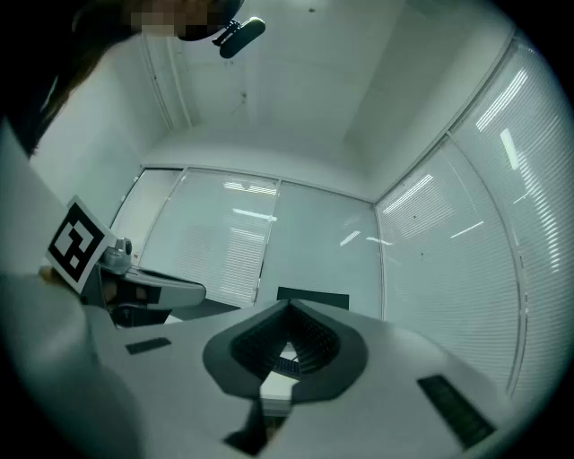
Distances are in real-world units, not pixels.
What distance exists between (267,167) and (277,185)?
1.036 feet

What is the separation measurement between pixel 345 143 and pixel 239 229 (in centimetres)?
239.2

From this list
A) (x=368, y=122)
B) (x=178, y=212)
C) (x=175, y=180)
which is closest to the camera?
(x=178, y=212)

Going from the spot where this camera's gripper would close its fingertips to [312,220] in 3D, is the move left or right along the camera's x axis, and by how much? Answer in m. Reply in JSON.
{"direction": "right", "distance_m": 0.255}

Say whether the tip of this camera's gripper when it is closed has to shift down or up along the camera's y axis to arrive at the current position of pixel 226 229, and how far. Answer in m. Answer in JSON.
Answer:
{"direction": "up", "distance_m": 0.075}

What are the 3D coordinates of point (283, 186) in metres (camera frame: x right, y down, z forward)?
(-0.061, -0.520, 1.539)

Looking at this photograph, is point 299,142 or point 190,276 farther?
point 299,142

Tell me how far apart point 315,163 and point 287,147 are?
49.8cm

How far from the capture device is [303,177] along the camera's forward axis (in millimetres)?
1615

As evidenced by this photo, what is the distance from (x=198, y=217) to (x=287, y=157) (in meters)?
1.358

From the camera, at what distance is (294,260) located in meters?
1.219

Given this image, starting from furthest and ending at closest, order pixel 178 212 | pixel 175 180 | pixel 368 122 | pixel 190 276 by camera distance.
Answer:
pixel 368 122 > pixel 175 180 > pixel 178 212 > pixel 190 276

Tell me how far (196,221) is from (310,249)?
119.0cm

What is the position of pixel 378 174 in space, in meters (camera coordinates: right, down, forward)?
(1.227, -0.787, 1.593)

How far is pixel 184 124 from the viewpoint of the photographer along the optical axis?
1815 mm

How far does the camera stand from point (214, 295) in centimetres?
100.5

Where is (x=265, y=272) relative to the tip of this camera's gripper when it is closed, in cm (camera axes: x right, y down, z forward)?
(-20.3, 31.1, 103.6)

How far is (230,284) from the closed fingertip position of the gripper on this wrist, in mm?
1145

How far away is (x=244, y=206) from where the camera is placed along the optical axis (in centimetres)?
136.7

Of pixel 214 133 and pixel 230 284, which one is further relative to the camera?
pixel 214 133

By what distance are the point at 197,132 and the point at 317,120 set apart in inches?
82.71

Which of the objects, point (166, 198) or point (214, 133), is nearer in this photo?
point (166, 198)

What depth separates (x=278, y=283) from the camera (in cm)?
112.2

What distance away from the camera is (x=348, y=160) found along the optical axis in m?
1.932

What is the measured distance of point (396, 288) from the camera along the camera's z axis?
3.399 ft

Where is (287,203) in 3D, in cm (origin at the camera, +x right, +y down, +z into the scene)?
(-1.7, -29.7, 145.0)

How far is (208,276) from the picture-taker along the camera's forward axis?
1059mm
